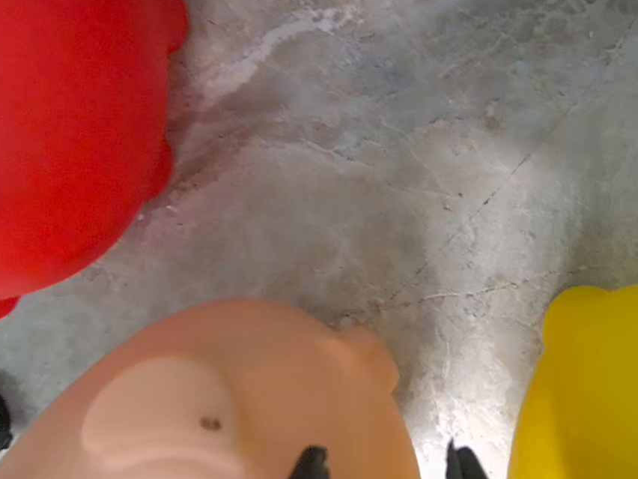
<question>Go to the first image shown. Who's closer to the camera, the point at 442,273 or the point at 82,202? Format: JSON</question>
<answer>{"value": "point at 82,202"}</answer>
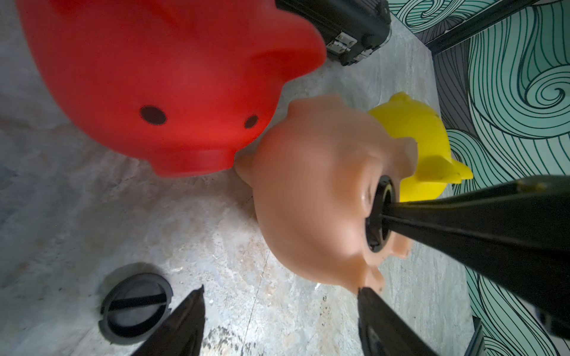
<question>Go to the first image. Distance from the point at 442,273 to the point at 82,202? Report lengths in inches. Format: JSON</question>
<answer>{"value_in": 4.4}</answer>
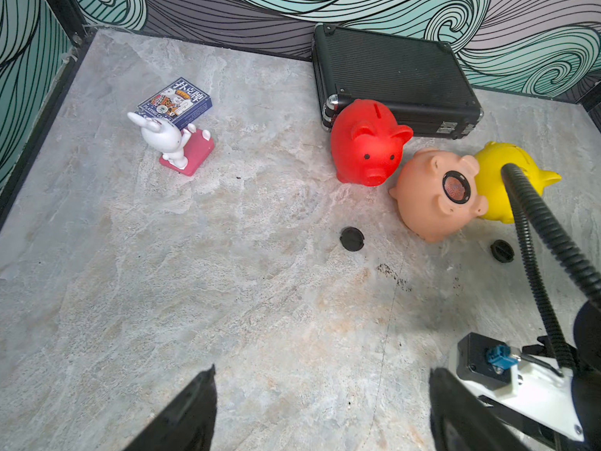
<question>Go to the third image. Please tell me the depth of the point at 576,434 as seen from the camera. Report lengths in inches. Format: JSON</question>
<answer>{"value_in": 6.8}</answer>
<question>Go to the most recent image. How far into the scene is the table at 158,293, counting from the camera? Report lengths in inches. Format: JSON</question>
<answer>{"value_in": 12.8}</answer>
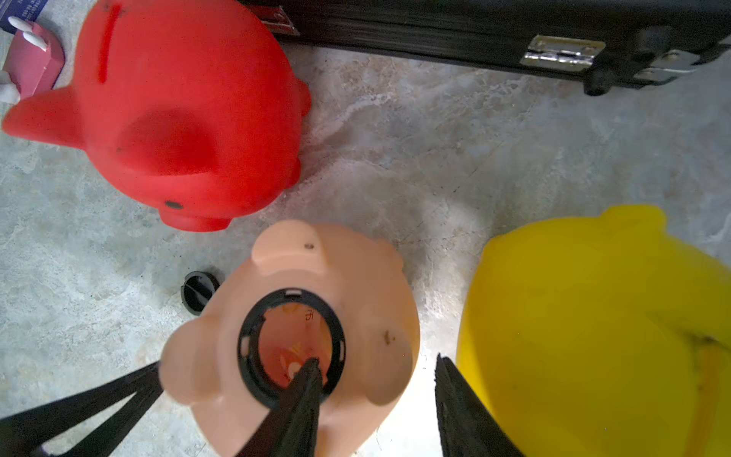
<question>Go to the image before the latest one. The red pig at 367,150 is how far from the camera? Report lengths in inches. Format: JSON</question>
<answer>{"value_in": 13.8}</answer>
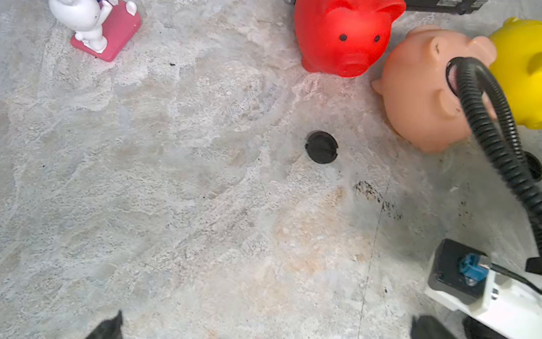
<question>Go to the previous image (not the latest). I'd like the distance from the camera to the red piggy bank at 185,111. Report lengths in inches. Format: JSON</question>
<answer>{"value_in": 4.3}</answer>
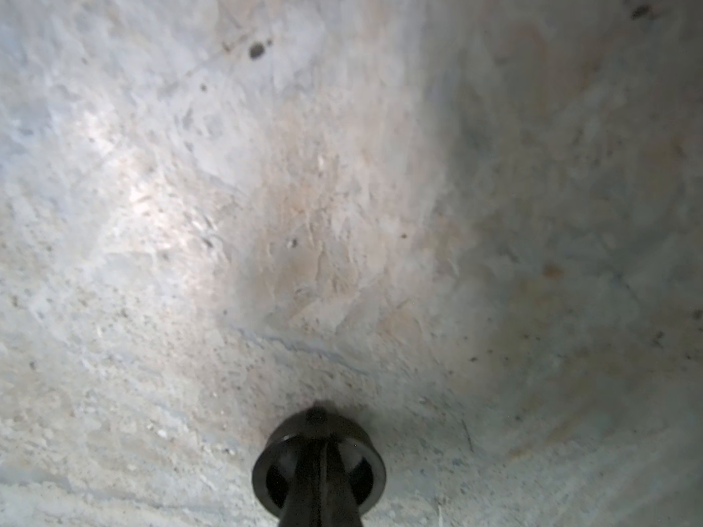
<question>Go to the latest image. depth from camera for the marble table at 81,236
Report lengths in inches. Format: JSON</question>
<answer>{"value_in": 2.7}</answer>
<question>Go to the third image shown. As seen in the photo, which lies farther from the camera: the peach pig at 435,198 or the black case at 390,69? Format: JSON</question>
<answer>{"value": "black case"}</answer>
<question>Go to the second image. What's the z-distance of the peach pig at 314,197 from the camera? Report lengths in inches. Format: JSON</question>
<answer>{"value_in": 4.3}</answer>
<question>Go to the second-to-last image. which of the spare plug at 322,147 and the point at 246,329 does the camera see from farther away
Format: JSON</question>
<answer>{"value": "spare plug at 322,147"}</answer>
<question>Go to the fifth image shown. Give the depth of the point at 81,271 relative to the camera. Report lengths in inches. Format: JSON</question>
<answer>{"value_in": 12.1}</answer>
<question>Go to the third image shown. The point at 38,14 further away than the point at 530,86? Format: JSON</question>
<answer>{"value": false}</answer>
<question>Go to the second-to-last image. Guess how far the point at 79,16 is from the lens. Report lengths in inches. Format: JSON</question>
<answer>{"value_in": 12.2}</answer>
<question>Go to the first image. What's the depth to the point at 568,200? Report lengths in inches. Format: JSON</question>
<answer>{"value_in": 6.3}</answer>
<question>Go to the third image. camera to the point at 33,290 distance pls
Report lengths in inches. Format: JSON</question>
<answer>{"value_in": 12.5}</answer>
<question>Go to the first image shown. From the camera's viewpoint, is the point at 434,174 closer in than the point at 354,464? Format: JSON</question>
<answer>{"value": false}</answer>
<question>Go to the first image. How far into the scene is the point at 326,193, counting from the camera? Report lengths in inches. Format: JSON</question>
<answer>{"value_in": 7.0}</answer>
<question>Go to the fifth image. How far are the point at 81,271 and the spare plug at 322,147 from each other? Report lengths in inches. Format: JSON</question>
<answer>{"value_in": 9.9}</answer>
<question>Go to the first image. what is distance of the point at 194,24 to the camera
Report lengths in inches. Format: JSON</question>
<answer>{"value_in": 7.2}</answer>
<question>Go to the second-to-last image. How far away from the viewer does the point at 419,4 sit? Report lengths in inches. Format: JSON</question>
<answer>{"value_in": 17.9}</answer>
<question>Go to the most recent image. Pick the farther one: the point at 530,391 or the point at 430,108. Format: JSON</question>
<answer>{"value": "point at 530,391"}</answer>
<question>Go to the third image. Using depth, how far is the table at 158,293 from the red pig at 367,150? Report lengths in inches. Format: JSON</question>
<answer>{"value_in": 12.3}</answer>
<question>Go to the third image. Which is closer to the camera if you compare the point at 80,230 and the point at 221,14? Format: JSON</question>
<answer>{"value": "point at 80,230"}</answer>
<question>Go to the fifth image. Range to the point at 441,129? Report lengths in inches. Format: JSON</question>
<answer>{"value_in": 13.7}</answer>
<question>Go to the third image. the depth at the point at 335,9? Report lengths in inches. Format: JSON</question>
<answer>{"value_in": 19.9}</answer>
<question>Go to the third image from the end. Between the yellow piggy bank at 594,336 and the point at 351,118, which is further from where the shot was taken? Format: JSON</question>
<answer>{"value": "point at 351,118"}</answer>
